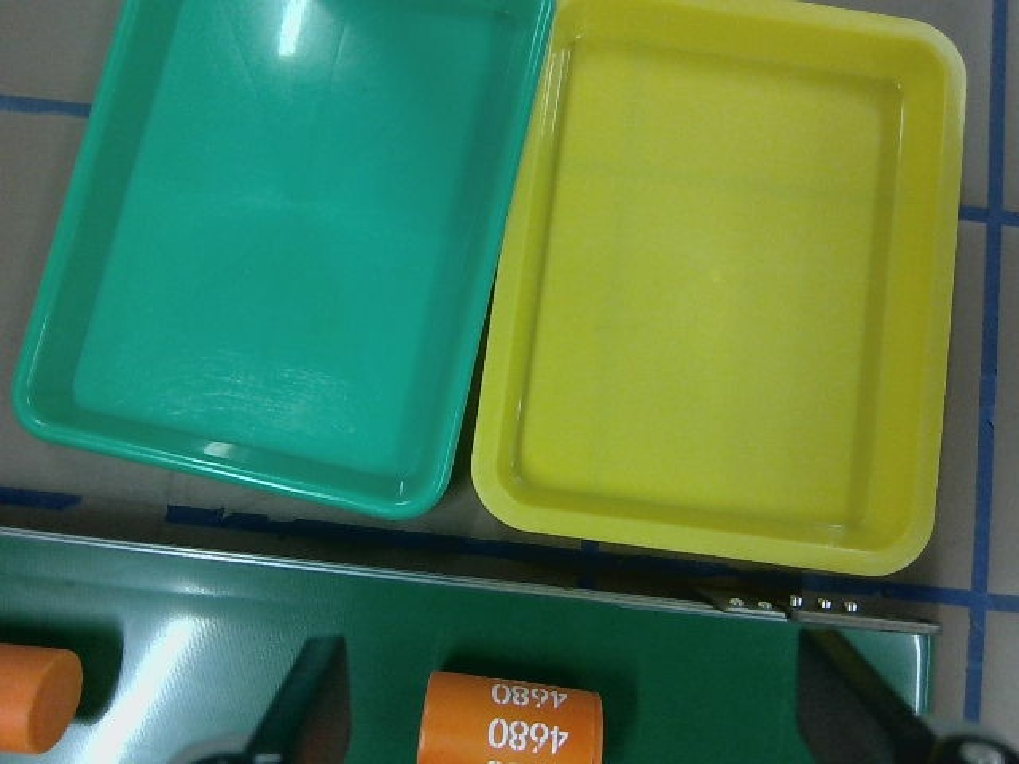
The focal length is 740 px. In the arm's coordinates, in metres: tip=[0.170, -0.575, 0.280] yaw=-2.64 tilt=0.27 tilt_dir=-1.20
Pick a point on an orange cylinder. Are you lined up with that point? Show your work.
Orange cylinder: at (480, 720)
Spot straight below the gripper: (520, 555)
Error right in the image ≈ -0.023 m
Error up in the image ≈ -0.066 m
Image right, in the arm's axes = (cos(yaw), sin(yaw)) = (cos(-2.64), sin(-2.64)) = (-0.877, -0.481)
Image up, in the arm's axes = (-sin(yaw), cos(yaw)) = (0.481, -0.877)
Move = error right * image right + error up * image up = -0.023 * (-0.877, -0.481) + (-0.066) * (0.481, -0.877) = (-0.012, 0.069) m
Goal = tip + move = (0.170, -0.575) + (-0.012, 0.069) = (0.158, -0.506) m
Length of the move = sqrt((-0.012)^2 + 0.069^2) = 0.070 m
Lined up (within 0.02 m)? 0.070 >= 0.02, so no
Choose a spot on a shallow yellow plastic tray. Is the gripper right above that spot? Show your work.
Shallow yellow plastic tray: at (717, 362)
Spot straight below the gripper: (520, 555)
Error right in the image ≈ 0.121 m
Error up in the image ≈ 0.111 m
Image right, in the arm's axes = (cos(yaw), sin(yaw)) = (cos(-2.64), sin(-2.64)) = (-0.877, -0.481)
Image up, in the arm's axes = (-sin(yaw), cos(yaw)) = (0.481, -0.877)
Move = error right * image right + error up * image up = 0.121 * (-0.877, -0.481) + 0.111 * (0.481, -0.877) = (-0.053, -0.156) m
Goal = tip + move = (0.170, -0.575) + (-0.053, -0.156) = (0.117, -0.731) m
Length of the move = sqrt((-0.053)^2 + (-0.156)^2) = 0.165 m
Lined up (within 0.02 m)? 0.165 >= 0.02, so no
